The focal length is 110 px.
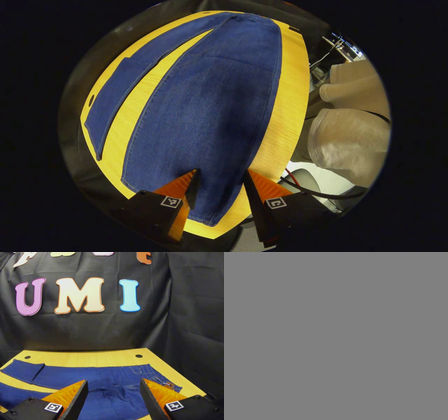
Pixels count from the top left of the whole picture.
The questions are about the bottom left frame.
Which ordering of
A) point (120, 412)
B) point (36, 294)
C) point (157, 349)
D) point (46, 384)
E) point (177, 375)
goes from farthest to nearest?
1. point (157, 349)
2. point (36, 294)
3. point (177, 375)
4. point (46, 384)
5. point (120, 412)

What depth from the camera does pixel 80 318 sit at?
2.390 feet

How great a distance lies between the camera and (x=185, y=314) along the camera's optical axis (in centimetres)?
75.9

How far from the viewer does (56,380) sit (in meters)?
0.404

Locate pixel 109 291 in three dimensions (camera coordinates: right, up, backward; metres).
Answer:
(-0.021, 0.400, -0.754)

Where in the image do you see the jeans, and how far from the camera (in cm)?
(114,394), 35.1 cm

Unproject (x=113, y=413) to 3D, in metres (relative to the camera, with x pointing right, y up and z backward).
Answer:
(0.003, -0.287, -0.249)

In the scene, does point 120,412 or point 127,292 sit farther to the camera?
point 127,292

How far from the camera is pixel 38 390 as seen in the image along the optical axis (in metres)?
0.303

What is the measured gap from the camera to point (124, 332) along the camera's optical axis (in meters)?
0.844

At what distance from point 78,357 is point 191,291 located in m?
1.150

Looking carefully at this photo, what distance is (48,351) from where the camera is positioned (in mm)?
766

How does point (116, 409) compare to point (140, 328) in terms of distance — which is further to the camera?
point (140, 328)

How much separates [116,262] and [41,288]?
2.244ft

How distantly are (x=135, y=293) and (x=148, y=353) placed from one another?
22.43 inches

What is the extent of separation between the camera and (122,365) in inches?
24.50

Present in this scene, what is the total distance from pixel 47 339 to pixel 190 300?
1.278 meters

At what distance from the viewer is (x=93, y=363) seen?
637 millimetres
